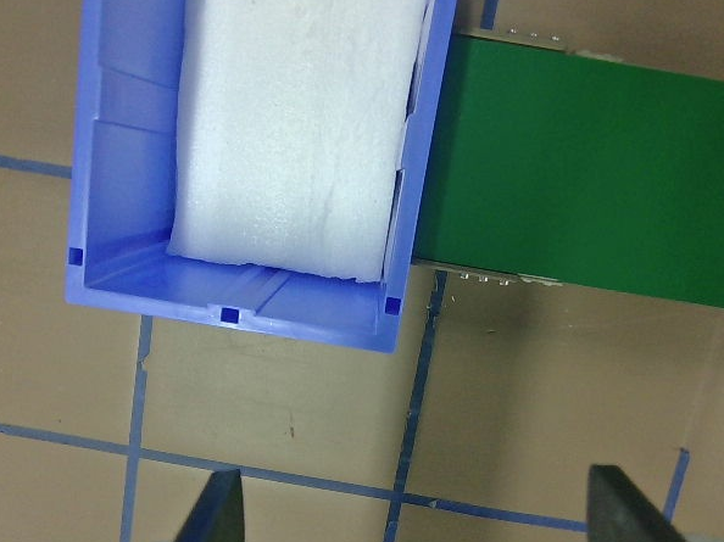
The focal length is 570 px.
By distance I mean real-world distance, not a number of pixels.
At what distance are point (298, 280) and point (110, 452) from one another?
0.826ft

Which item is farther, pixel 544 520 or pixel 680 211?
pixel 544 520

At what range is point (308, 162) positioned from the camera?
422 millimetres

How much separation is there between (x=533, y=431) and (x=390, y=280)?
9.71 inches

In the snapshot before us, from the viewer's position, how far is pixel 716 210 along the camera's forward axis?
379 mm

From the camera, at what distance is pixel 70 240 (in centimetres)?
33.1

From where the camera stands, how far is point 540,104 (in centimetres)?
37.3

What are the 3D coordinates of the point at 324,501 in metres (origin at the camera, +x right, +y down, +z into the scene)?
(-0.034, 0.208, 0.508)

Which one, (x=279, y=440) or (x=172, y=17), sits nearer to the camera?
(x=172, y=17)

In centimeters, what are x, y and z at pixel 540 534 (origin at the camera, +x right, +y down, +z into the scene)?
(16.1, 23.8, 50.6)

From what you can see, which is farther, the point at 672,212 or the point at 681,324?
the point at 681,324

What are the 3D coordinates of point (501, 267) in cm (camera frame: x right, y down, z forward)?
(9.7, -0.2, 39.0)

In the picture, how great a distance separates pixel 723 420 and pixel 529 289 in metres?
0.207

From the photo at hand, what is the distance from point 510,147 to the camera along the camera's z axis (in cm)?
37.8

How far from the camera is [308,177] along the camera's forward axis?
1.390 feet

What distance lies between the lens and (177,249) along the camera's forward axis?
0.436 metres

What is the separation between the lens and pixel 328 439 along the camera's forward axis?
498 mm

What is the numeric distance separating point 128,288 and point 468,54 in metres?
0.263

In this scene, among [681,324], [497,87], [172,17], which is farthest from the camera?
[681,324]

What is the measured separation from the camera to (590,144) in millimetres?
376

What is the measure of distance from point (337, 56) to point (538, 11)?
0.159 meters

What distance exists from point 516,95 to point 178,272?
261mm

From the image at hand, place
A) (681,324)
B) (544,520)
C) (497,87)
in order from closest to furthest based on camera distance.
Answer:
(497,87), (681,324), (544,520)
